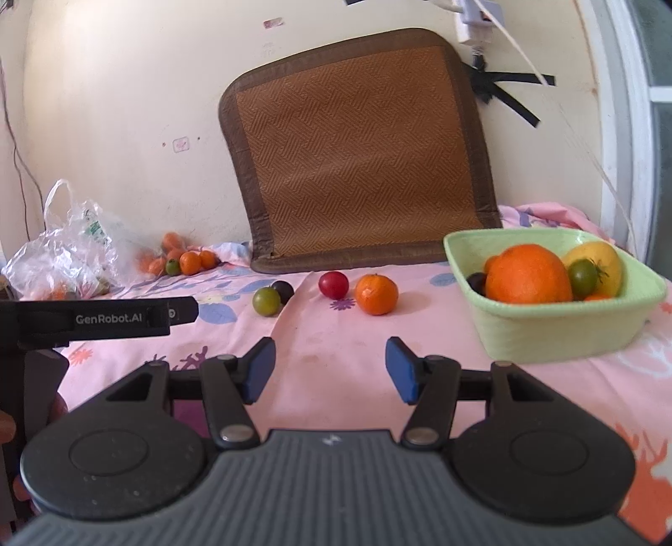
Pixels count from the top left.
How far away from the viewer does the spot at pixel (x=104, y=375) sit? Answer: 0.21 meters
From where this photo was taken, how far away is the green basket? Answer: 0.15 meters
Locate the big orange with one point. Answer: (x=527, y=275)
